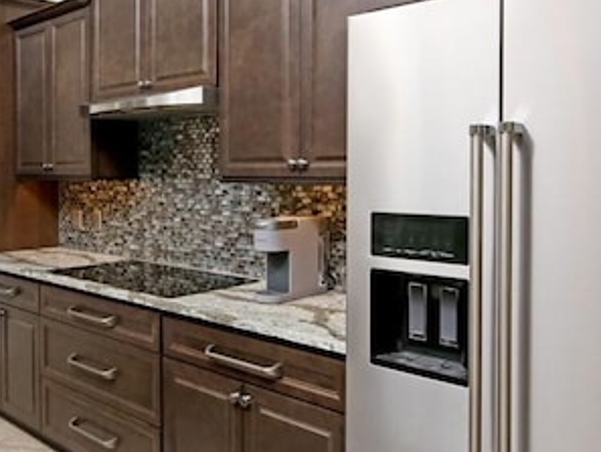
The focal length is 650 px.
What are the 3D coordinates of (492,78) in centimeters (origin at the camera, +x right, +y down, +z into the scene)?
(41, -32, 151)

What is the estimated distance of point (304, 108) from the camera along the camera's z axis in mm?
2193

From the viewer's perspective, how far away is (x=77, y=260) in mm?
3358

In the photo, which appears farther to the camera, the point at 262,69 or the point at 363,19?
the point at 262,69

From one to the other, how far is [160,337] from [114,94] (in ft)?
3.86

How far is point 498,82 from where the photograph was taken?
4.92ft

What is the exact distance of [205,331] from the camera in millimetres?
2178

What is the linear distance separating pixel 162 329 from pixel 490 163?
1324 mm

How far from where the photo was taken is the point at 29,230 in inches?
146

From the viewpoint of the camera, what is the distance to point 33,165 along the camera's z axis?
3.46m

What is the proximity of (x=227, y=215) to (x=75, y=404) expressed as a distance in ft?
3.47

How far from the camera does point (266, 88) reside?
2.28 m

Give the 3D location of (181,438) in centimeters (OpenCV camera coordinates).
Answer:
(-42, 74, 230)

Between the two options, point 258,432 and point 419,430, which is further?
point 258,432

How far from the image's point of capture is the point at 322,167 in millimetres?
2167

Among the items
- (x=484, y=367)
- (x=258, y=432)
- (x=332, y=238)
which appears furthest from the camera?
(x=332, y=238)

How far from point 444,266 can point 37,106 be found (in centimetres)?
265

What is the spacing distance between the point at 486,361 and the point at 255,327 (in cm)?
73

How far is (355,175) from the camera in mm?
1728

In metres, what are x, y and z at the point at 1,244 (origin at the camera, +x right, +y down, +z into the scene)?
(-1.72, 0.11, 3.55)

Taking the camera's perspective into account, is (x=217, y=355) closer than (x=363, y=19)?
No

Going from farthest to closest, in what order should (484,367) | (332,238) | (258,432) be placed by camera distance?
(332,238)
(258,432)
(484,367)

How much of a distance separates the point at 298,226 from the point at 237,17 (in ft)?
2.59
